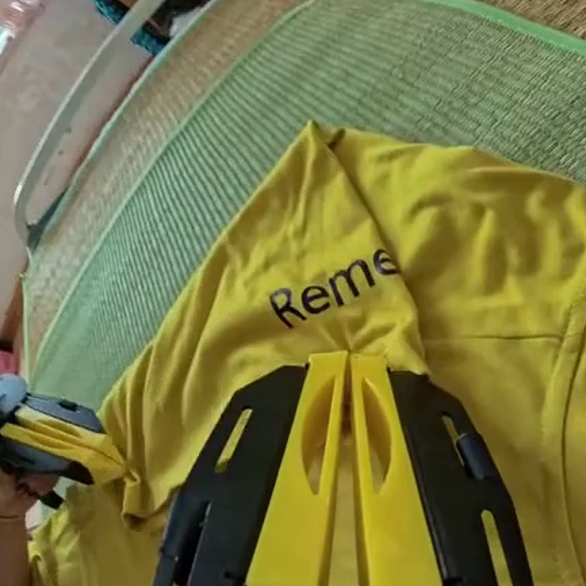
Can you see whether the spot at pixel (x=380, y=341) or the spot at pixel (x=122, y=60) is farther from the camera?
Answer:
the spot at pixel (x=122, y=60)
Need depth of the spot at pixel (x=454, y=528) from the camera. Report lengths in centimetres.
Answer:
5.8 centimetres
Give me the direct distance from the spot at pixel (x=245, y=42) to the spot at pixel (x=80, y=213). Report lengths in centimetres.
Answer:
37.6 centimetres
Depth estimate for the spot at pixel (x=99, y=169), please. Report lengths in centimetres.
Answer:
60.6 centimetres
Give me the range from the camera to the spot at pixel (x=512, y=108). Report lengths in centimetres.
Answer:
18.3 centimetres
which is deeper the spot at pixel (x=80, y=213) or the spot at pixel (x=245, y=42)
Answer:
the spot at pixel (x=80, y=213)
Kindly provide the distance between the spot at pixel (x=122, y=60) and the spot at pixel (x=512, y=108). Report lengths in centimetres.
Answer:
276.4 centimetres
